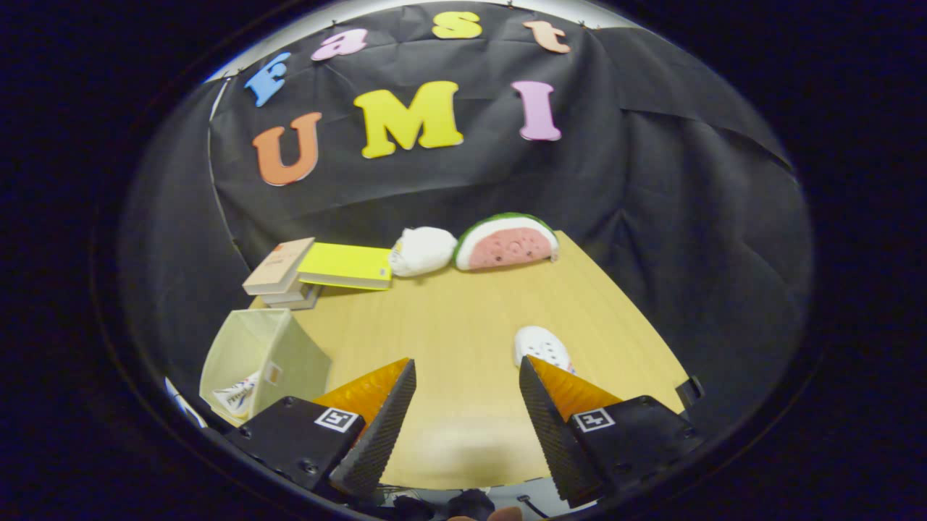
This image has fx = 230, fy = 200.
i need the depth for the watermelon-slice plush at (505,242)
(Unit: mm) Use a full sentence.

In this image, the depth of the watermelon-slice plush at (505,242) is roughly 611 mm.

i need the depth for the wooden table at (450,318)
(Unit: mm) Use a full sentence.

In this image, the depth of the wooden table at (450,318) is roughly 496 mm.

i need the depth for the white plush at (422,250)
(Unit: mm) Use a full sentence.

In this image, the depth of the white plush at (422,250) is roughly 594 mm.

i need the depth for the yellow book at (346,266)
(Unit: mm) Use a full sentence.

In this image, the depth of the yellow book at (346,266) is roughly 561 mm.

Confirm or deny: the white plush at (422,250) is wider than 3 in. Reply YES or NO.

YES

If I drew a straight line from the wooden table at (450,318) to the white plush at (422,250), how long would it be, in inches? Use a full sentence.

Measured point to point, the wooden table at (450,318) and the white plush at (422,250) are 8.6 in apart.

